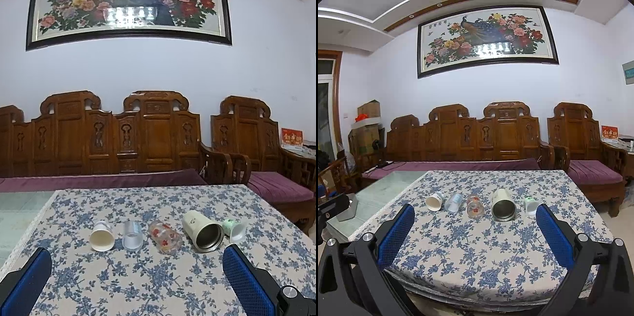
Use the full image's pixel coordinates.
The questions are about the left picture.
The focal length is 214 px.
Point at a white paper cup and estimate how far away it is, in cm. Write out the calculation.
Location: (102, 238)
Opposite edges: (95, 223), (106, 251)
Size in the image = √((106 - 95)² + (251 - 223)²) = 30 px
Real size ≈ 8.5 cm
Distance from the camera = focal length · real size / size in the image = 214 · 8.5 / 30 = 60.6 cm
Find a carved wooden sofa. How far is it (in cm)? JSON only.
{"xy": [104, 153], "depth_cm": 165.0}
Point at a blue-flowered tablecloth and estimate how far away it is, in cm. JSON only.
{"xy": [139, 292], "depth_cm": 44.0}
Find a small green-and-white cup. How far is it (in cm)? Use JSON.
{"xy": [234, 229], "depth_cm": 59.2}
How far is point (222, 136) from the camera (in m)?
1.65
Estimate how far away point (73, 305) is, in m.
0.40
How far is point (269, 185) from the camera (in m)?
1.26
